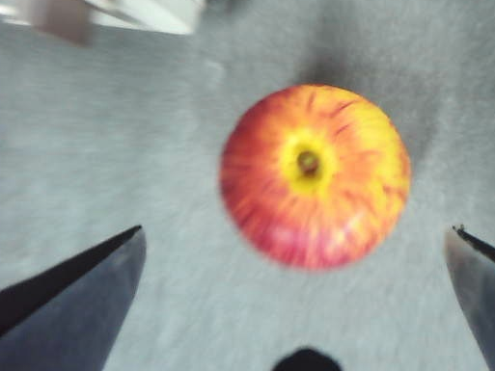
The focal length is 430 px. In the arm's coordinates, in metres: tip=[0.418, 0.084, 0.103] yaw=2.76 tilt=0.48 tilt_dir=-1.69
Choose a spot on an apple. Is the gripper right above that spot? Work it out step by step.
Apple: pixel (316, 172)
Where the gripper would land: (307, 232)
Offset right in the image ~ 0.002 m
Offset up in the image ~ 0.021 m
Image right, in the arm's axes = (cos(yaw), sin(yaw)) = (cos(2.76), sin(2.76)) = (-0.928, 0.372)
Image up, in the arm's axes = (-sin(yaw), cos(yaw)) = (-0.372, -0.928)
Move = offset right * image right + offset up * image up = 0.002 * (-0.928, 0.372) + 0.021 * (-0.372, -0.928) = (-0.010, -0.019) m
New position = tip + move = (0.418, 0.084) + (-0.010, -0.019) = (0.408, 0.065) m
Distance to move = sqrt((-0.010)**2 + (-0.019)**2) = 0.021 m
Lined up (within 0.02 m)? 0.021 >= 0.02, so no
